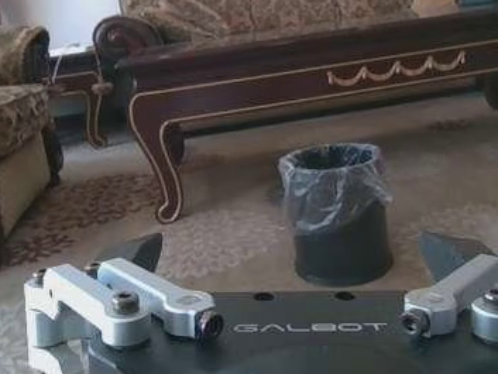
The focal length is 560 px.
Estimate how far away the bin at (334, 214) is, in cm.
119.9
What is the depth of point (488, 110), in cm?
257.4
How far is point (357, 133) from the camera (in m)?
2.489
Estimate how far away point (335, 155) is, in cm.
135.2
